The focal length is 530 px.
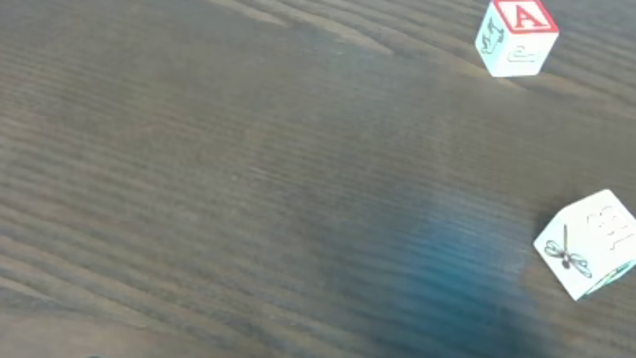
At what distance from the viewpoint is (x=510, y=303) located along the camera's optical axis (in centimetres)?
21.3

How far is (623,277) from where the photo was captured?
0.732 ft

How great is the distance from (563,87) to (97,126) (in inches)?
9.64

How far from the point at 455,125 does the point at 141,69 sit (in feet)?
0.527

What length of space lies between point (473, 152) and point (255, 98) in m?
0.111

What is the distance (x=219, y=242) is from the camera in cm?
22.1

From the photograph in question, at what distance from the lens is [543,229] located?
9.27 inches

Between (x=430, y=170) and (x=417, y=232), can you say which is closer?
(x=417, y=232)

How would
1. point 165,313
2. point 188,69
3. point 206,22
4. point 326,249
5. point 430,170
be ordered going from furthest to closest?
point 206,22
point 188,69
point 430,170
point 326,249
point 165,313

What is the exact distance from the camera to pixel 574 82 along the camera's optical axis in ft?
0.971

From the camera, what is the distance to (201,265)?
8.44 inches

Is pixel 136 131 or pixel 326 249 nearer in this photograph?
pixel 326 249

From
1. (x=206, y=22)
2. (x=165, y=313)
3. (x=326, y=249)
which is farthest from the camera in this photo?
(x=206, y=22)

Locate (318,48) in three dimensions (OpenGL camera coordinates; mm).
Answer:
(1, 71, -295)

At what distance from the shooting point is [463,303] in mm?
211

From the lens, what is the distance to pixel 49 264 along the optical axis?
0.691 feet

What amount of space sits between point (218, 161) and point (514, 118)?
0.503ft

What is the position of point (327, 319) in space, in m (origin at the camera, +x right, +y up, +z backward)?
(0.004, -0.054, -0.204)

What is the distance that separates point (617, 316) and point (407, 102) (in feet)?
0.464

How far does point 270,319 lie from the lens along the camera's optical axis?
20.3 centimetres

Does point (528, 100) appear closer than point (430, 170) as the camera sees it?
No

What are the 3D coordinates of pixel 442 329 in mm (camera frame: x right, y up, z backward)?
(49, -59, -204)

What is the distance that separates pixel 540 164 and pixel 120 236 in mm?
197
